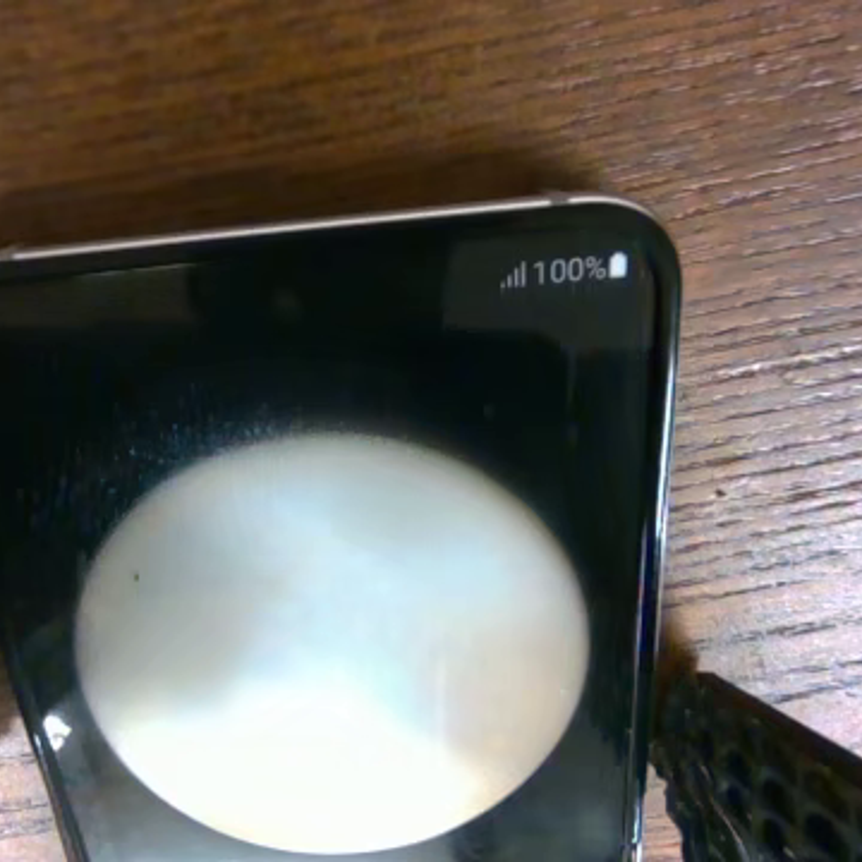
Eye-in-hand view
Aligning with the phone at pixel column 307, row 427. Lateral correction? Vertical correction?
Left by 0.1 inches / up by 1.6 inches
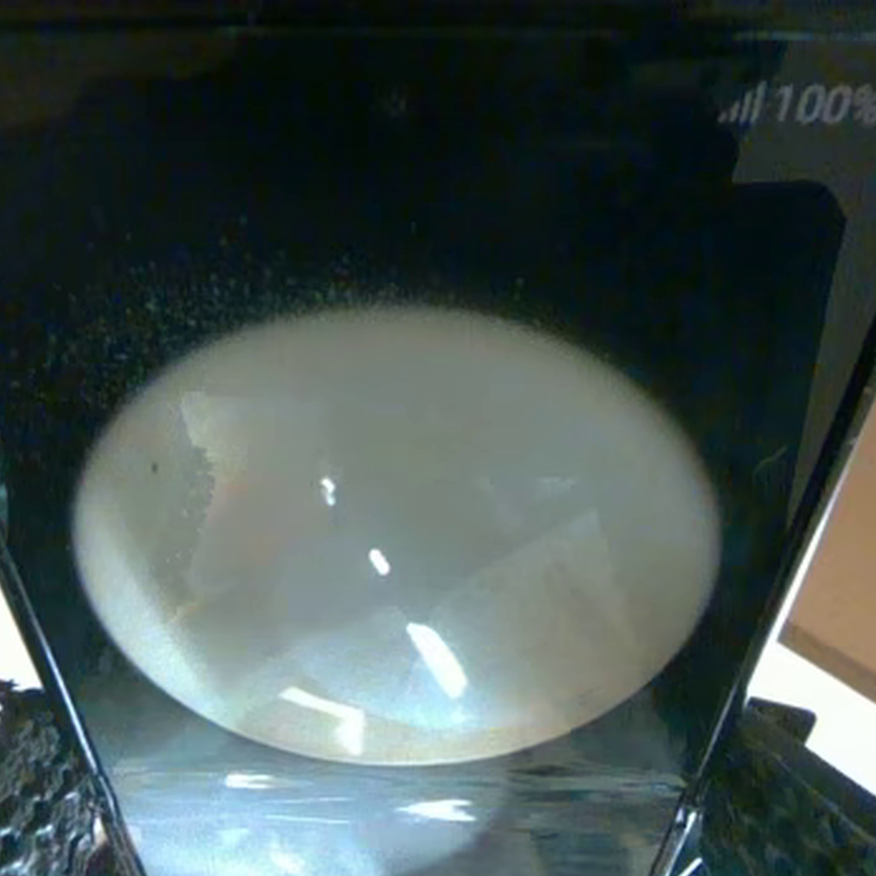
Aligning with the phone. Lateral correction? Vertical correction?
Left by 0.0 inches / up by 2.2 inches
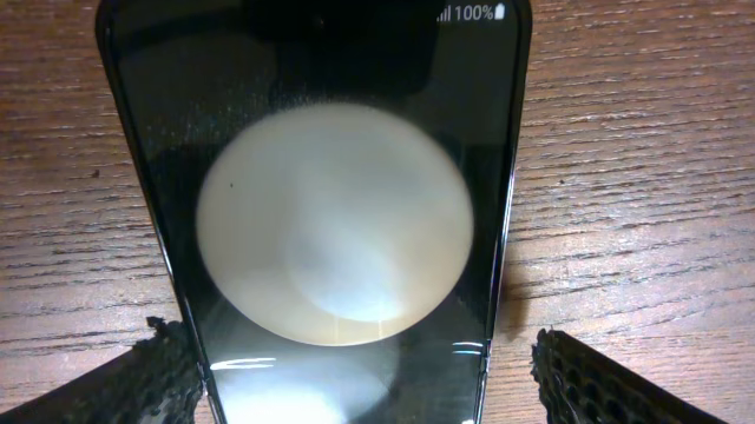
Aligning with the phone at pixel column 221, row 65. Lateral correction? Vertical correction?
Left by 1.0 inches / up by 2.6 inches
